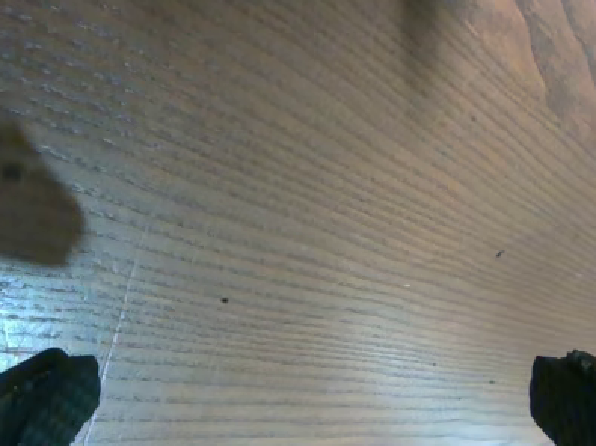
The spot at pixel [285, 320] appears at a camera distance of 15.9 cm.
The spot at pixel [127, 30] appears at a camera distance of 9.5 cm.
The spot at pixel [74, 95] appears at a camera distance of 9.6 cm.
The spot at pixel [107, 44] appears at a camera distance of 9.4 cm.
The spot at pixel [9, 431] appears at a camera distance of 7.2 cm.
